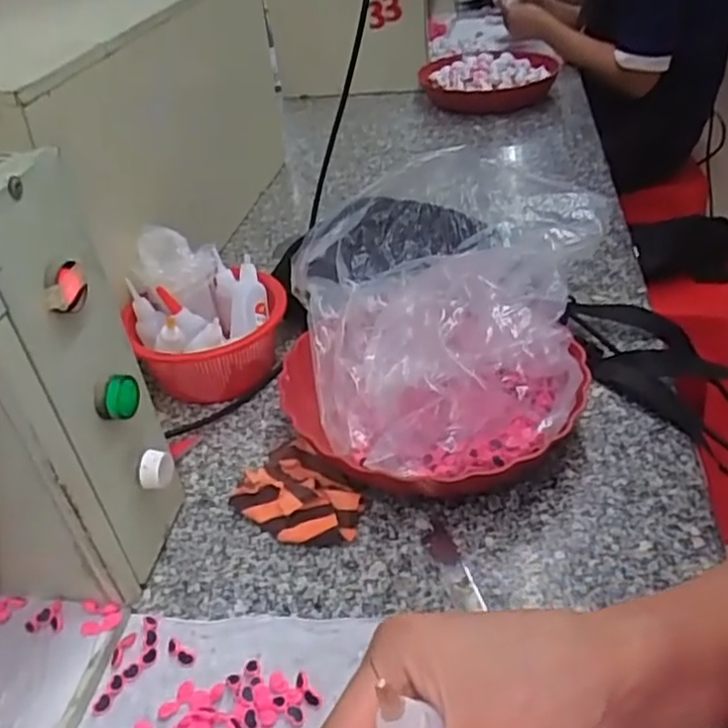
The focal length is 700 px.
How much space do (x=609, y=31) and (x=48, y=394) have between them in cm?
140.7

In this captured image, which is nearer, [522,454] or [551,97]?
[522,454]

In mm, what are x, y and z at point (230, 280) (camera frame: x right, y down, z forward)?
(-133, -83, 701)

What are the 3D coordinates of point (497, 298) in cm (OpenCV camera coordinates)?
(10.1, -5.0, 53.4)

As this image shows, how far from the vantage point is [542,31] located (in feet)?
4.748

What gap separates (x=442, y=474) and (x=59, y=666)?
0.277 meters

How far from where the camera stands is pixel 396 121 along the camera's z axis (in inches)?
48.01

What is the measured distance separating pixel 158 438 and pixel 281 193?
1.979 feet

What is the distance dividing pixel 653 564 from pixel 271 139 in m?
1.014

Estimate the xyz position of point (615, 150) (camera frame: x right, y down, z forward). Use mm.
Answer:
(477, -406, 1336)

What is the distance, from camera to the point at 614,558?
1.560 feet

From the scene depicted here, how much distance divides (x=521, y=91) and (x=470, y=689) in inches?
43.69

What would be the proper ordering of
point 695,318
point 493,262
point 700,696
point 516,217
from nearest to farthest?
1. point 700,696
2. point 493,262
3. point 516,217
4. point 695,318

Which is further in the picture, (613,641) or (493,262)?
(493,262)

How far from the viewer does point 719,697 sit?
27.3 centimetres

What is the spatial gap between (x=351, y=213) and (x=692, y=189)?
1.142 meters

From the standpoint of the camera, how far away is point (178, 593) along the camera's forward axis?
19.13 inches

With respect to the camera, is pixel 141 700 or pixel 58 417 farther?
pixel 141 700

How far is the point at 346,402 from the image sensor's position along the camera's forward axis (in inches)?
22.84

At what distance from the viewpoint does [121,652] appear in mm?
452

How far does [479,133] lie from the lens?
1143 mm

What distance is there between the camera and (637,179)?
143.7 centimetres

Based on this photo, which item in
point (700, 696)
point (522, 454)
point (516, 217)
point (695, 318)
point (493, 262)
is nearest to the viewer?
point (700, 696)
